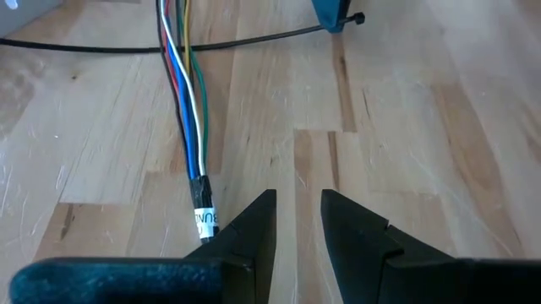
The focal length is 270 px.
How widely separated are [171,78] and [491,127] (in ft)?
0.781

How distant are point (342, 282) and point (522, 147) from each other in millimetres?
196

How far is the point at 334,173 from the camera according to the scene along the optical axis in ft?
0.565

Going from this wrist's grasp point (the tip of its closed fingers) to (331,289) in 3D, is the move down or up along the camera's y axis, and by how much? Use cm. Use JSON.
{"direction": "down", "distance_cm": 5.0}

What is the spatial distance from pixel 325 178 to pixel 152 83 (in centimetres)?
14.1

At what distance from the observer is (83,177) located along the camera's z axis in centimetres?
16.0

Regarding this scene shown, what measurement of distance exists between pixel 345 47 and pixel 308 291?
0.190m

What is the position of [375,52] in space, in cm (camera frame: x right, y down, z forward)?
(8.7, -8.6, 23.0)

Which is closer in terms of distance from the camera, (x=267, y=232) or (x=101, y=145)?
(x=267, y=232)

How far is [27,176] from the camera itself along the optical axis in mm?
158

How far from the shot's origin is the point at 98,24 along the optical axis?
0.225m

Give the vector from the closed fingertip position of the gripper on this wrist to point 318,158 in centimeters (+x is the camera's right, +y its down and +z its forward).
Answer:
(1.9, -1.7, 6.7)

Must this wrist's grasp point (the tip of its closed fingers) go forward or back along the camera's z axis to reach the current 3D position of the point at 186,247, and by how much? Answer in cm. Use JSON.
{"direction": "forward", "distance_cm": 3.6}

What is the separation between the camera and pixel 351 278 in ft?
0.249

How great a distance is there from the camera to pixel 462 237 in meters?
0.158

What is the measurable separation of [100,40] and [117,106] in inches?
2.84

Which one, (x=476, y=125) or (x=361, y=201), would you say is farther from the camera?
(x=476, y=125)

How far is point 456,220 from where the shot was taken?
0.162 meters

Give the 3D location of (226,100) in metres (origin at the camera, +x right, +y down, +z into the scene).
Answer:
(-0.033, -0.039, 0.195)

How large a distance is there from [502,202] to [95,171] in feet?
0.827

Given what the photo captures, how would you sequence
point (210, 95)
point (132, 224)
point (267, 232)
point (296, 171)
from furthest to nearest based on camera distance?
point (210, 95) > point (296, 171) > point (132, 224) > point (267, 232)

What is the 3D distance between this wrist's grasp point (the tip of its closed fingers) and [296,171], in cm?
6.2

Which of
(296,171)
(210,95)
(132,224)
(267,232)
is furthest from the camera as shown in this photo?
(210,95)

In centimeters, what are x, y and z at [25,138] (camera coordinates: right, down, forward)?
(-15.5, -1.0, 17.0)

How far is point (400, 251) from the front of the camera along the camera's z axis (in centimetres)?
5.9

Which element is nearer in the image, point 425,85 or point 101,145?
point 101,145

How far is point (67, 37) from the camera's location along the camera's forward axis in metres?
0.215
